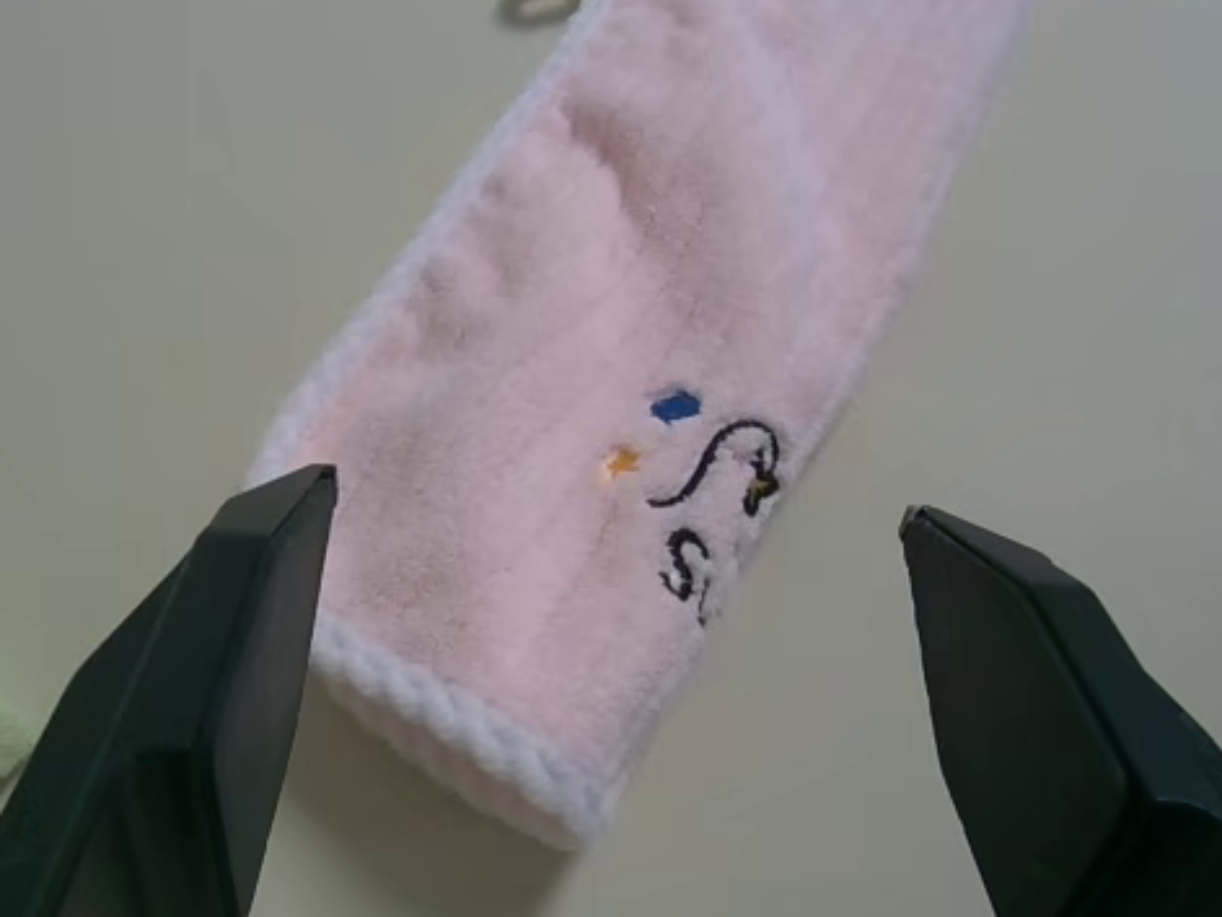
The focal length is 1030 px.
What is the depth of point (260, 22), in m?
0.270
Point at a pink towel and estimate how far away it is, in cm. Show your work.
Position in the image: (573, 405)
Endpoints: (480, 155), (859, 370)
Size in the image = √((859 - 480)² + (370 - 155)²) = 436 px
True size ≈ 10.3 cm
Distance from the camera = focal length × true size / size in the image = 1030 × 10.3 / 436 = 24.3 cm
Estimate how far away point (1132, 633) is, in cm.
22.6
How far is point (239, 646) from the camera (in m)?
0.088
